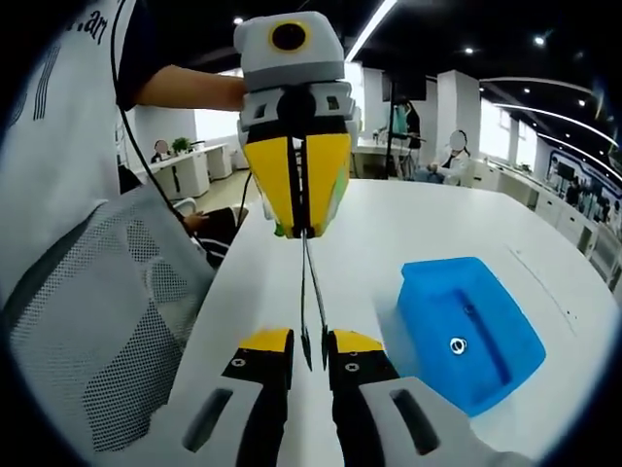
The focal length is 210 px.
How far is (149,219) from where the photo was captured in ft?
0.639

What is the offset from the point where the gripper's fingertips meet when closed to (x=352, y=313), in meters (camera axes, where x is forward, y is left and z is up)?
(0.086, -0.039, -0.021)

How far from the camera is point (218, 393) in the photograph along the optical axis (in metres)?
0.046

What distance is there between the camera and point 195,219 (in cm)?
74.2

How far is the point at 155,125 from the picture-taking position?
9.975ft

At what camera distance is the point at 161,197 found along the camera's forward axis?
8.51 inches

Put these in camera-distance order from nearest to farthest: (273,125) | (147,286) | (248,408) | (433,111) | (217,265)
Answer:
1. (248,408)
2. (273,125)
3. (147,286)
4. (217,265)
5. (433,111)

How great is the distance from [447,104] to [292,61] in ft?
14.790

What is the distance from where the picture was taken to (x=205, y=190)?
10.163ft

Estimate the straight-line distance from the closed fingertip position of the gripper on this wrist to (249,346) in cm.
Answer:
5.5

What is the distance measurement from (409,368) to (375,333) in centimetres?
5.3

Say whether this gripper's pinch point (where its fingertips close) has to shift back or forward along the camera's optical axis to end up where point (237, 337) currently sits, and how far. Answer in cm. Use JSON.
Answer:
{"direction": "forward", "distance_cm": 5.7}

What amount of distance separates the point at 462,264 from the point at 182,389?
331 mm

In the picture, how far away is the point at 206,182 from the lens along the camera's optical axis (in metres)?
3.110

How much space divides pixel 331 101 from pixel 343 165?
0.206ft

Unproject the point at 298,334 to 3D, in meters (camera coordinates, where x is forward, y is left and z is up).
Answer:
(0.190, 0.014, -0.096)

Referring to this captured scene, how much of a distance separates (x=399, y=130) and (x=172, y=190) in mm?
3461

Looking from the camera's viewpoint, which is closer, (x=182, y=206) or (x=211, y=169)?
(x=182, y=206)

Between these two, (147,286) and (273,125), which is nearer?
(273,125)

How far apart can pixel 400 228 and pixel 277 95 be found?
33.7cm

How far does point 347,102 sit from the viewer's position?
4.22 inches

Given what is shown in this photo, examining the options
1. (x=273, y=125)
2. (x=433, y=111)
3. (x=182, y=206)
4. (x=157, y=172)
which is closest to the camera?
(x=273, y=125)

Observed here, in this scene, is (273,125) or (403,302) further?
(403,302)

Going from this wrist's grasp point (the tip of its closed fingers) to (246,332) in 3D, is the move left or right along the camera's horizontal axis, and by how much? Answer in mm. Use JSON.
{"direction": "left", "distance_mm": 72}

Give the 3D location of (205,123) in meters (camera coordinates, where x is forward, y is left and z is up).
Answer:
(3.666, 2.422, 2.602)

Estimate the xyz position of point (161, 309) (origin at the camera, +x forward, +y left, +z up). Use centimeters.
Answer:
(18.5, 17.9, -8.5)

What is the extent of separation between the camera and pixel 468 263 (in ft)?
0.661
